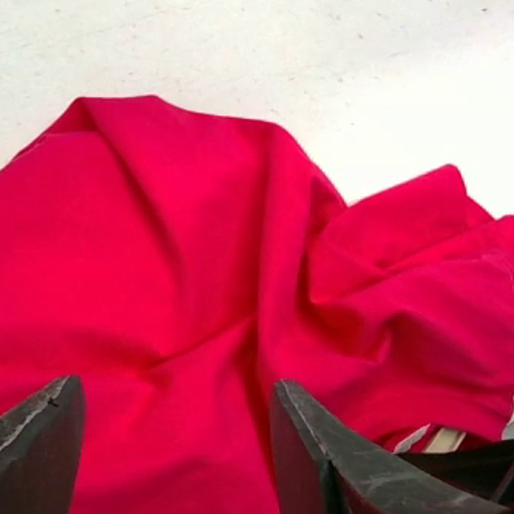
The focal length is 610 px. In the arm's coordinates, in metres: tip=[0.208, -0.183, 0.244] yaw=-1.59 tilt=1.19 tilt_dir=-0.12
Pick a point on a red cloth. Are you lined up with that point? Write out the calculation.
Red cloth: at (162, 253)
Going straight down, the gripper lands at: (110, 451)
Error right in the picture ≈ 0.028 m
Error up in the picture ≈ 0.121 m
Picture right, in the arm's axes = (cos(yaw), sin(yaw)) = (cos(-1.59), sin(-1.59)) = (-0.019, -1.000)
Picture up, in the arm's axes = (-sin(yaw), cos(yaw)) = (1.000, -0.019)
Move = error right · picture right + error up · picture up = 0.028 · (-0.019, -1.000) + 0.121 · (1.000, -0.019) = (0.120, -0.030) m
Goal = tip + move = (0.208, -0.183) + (0.120, -0.030) = (0.328, -0.213) m
Length of the move = √(0.120² + (-0.030)²) = 0.124 m
Lined up (within 0.02 m)? 0.124 ≥ 0.02, so no
